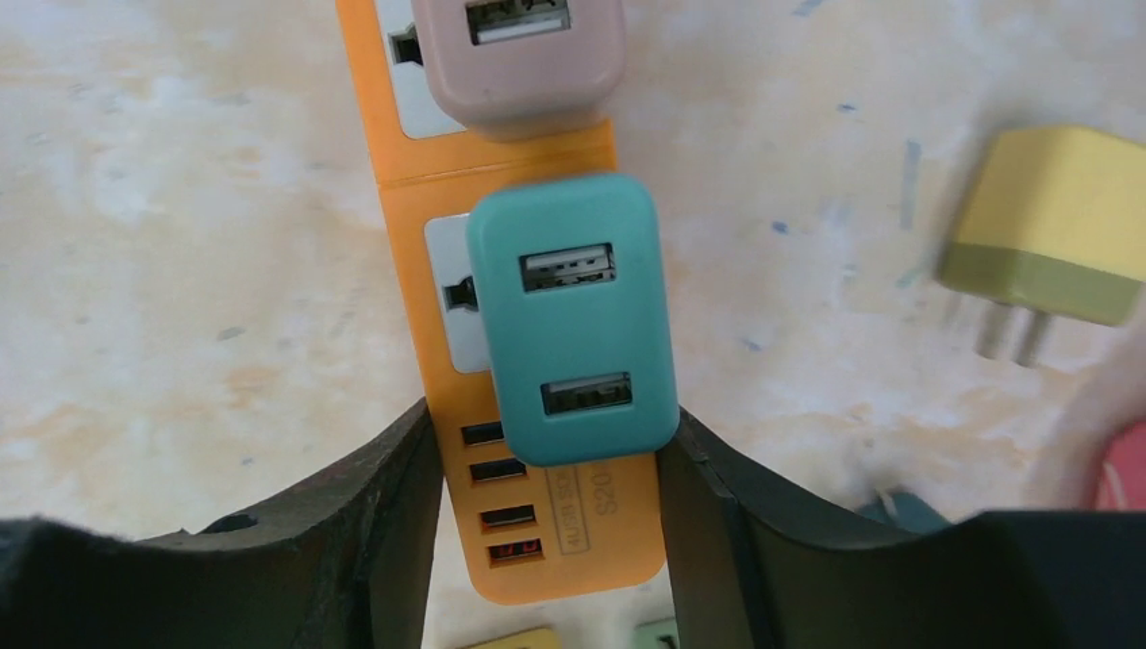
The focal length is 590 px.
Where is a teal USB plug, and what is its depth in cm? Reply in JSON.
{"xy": [562, 237], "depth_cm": 7.5}
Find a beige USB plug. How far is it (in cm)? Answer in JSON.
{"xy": [523, 57], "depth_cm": 7.0}
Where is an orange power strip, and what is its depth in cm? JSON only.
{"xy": [587, 548], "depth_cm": 13.8}
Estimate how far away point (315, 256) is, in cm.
14.8
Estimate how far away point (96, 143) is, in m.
0.135
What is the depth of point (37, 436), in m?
0.151
